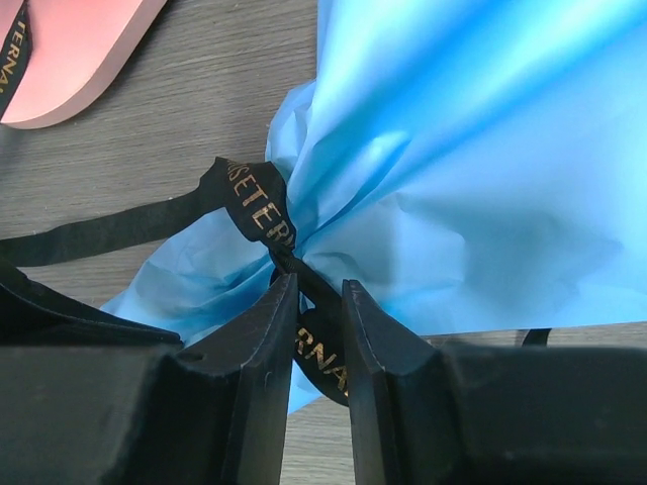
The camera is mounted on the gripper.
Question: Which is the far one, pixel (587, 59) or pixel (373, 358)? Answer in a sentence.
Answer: For pixel (587, 59) versus pixel (373, 358), the deeper object is pixel (587, 59).

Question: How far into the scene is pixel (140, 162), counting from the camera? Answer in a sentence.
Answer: The estimated depth of pixel (140, 162) from the camera is 265 mm.

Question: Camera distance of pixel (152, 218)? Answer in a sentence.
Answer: From the viewpoint of this photo, pixel (152, 218) is 262 mm away.

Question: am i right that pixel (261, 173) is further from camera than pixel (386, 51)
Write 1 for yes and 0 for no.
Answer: 1

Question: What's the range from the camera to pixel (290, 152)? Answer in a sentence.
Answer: From the lens, pixel (290, 152) is about 150 mm away.

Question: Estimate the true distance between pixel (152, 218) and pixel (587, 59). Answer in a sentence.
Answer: Measured point to point, pixel (152, 218) and pixel (587, 59) are 245 mm apart.

